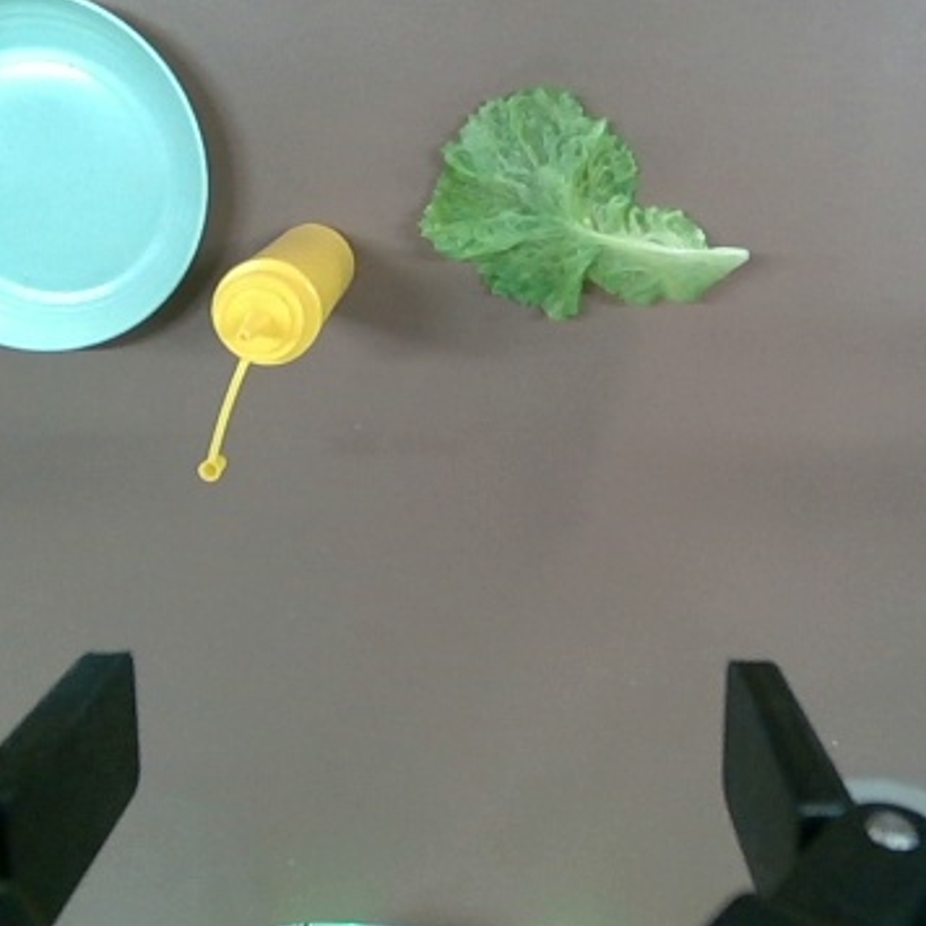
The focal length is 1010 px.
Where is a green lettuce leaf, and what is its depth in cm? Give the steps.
Location: (531, 206)
Edge pixels: (462, 129), (649, 303)
Size in the image = sqrt((649 - 462)^2 + (303 - 129)^2) = 255 px
Physical size: about 14.1 cm
Depth = focal length * physical size / size in the image = 1010 * 14.1 / 255 = 55.8 cm
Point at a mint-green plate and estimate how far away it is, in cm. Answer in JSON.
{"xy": [22, 136], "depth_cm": 55.9}
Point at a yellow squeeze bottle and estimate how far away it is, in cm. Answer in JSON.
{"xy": [277, 297], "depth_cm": 42.8}
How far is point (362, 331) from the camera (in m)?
0.587
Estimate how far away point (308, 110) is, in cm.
55.9
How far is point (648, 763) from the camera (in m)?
0.647
